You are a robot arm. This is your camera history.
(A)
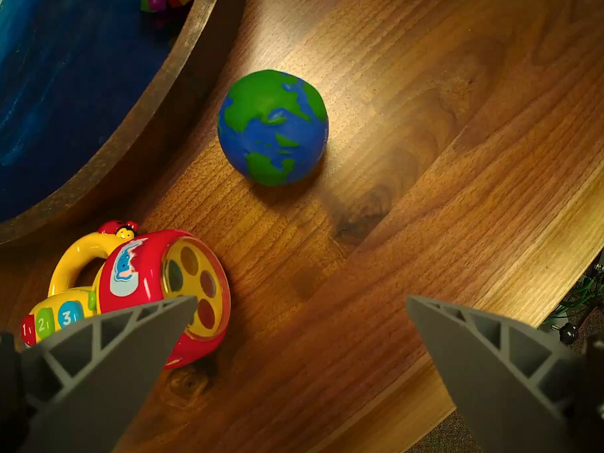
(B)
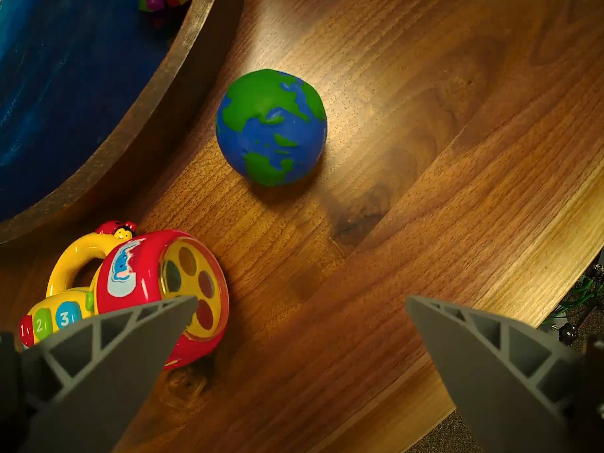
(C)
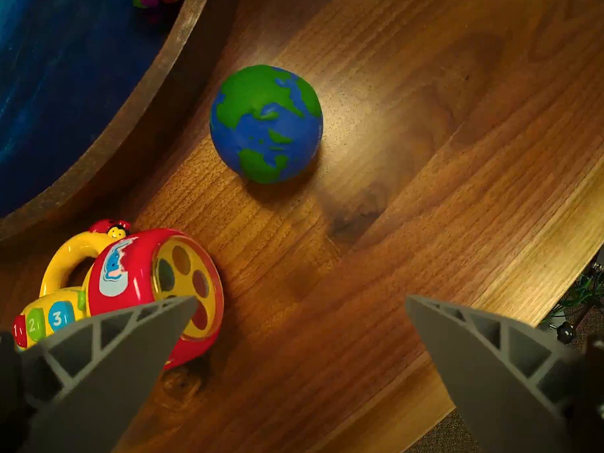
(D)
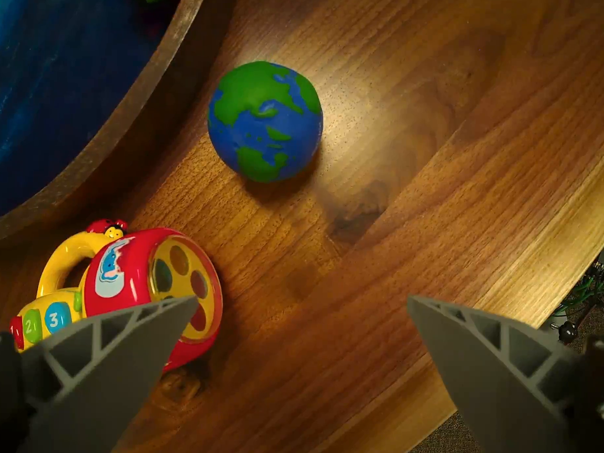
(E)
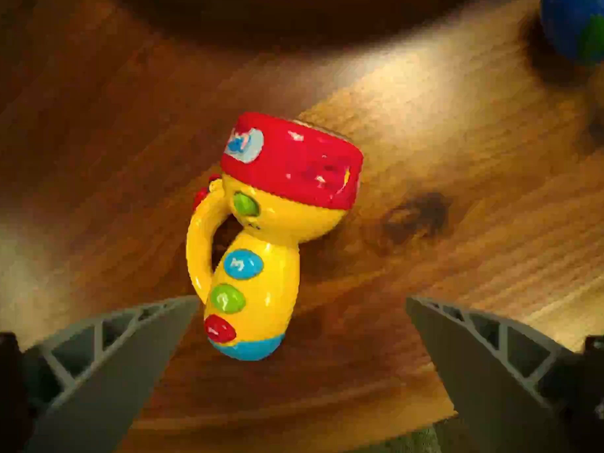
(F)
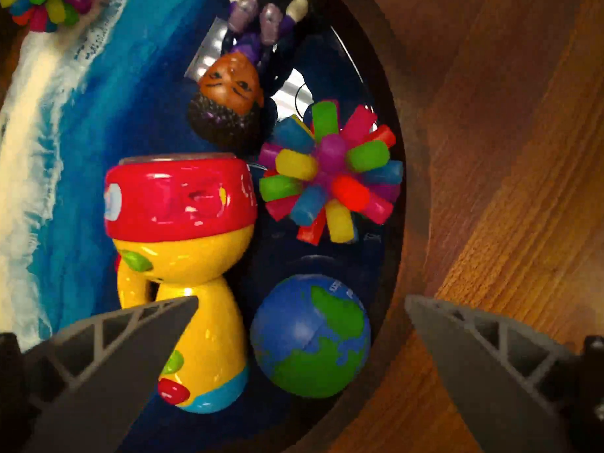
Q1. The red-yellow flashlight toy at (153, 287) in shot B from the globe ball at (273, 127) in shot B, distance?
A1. Around 9.6 cm.

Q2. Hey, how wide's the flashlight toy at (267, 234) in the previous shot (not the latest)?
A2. 7.6 cm, roughly.

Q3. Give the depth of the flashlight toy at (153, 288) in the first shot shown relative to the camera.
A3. 14.7 cm.

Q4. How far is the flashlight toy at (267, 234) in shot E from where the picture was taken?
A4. 16.9 cm, roughly.

